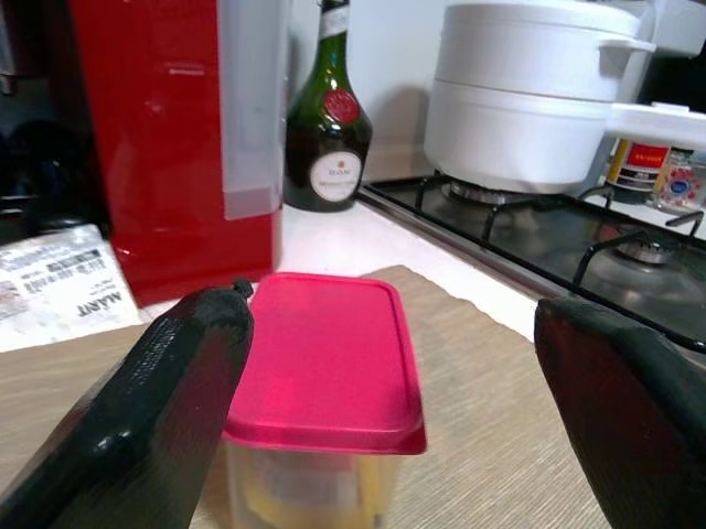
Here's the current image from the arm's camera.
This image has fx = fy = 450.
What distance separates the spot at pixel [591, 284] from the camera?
Roughly 35.0 cm from the viewpoint.

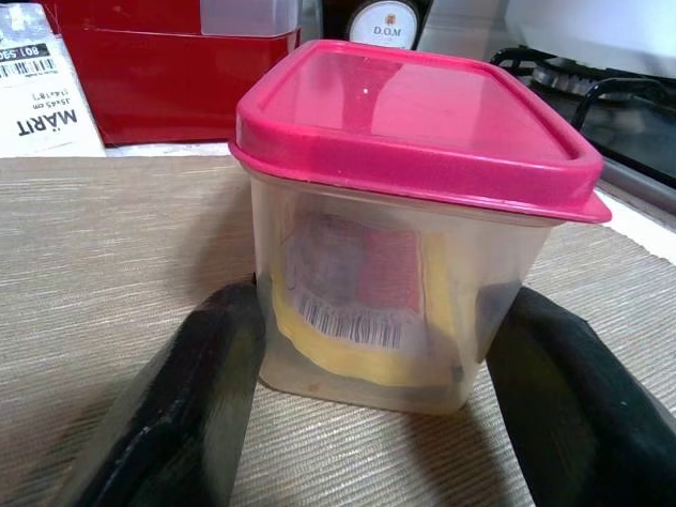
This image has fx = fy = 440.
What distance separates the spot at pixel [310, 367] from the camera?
Roughly 9.8 cm from the viewpoint.

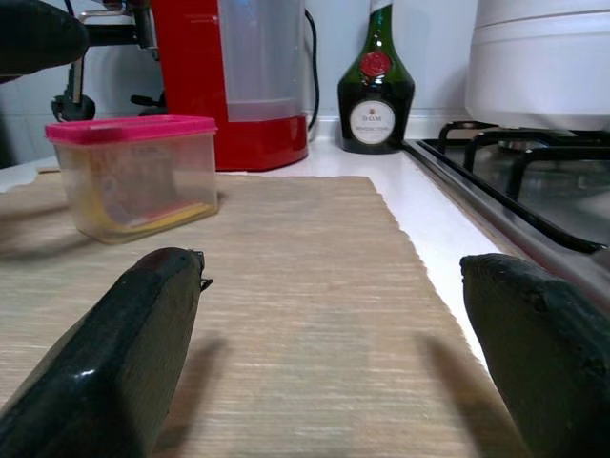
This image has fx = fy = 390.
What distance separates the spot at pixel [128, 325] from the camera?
Roughly 6.2 cm from the viewpoint.

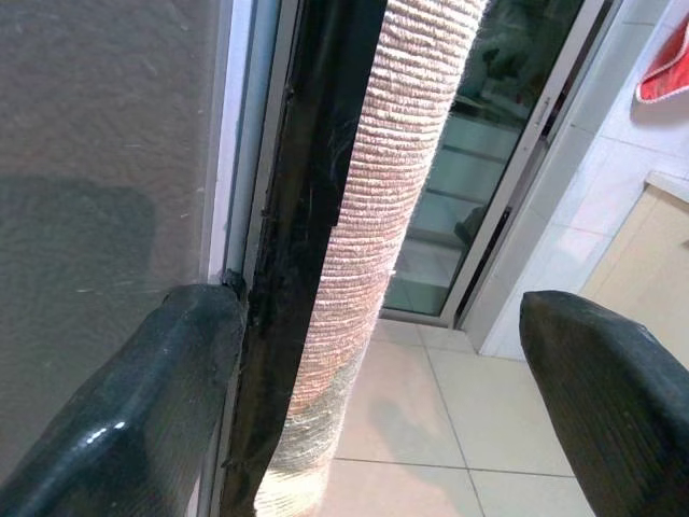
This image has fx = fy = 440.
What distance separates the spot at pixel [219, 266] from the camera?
Roughly 10.0 cm from the viewpoint.

